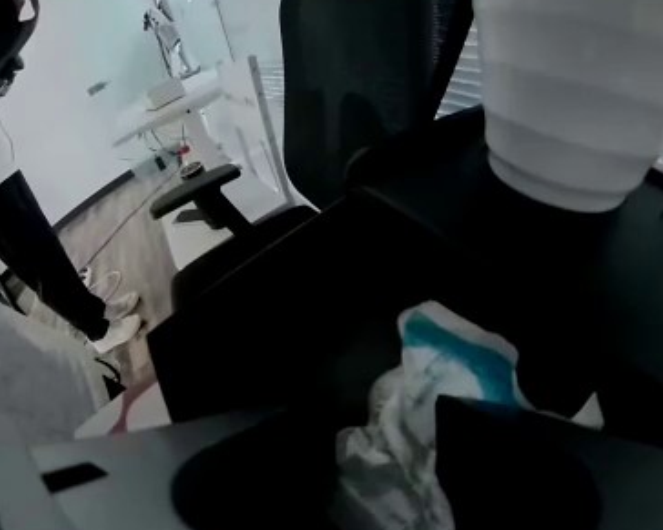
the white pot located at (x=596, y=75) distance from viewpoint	0.047 m
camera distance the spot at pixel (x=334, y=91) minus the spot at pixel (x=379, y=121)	0.062 m
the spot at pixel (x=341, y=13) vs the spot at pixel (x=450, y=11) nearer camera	The spot at pixel (x=450, y=11)
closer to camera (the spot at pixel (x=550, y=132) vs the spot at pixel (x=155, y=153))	The spot at pixel (x=550, y=132)
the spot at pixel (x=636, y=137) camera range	0.052 m
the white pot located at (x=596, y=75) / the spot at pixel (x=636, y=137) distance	0.028 m
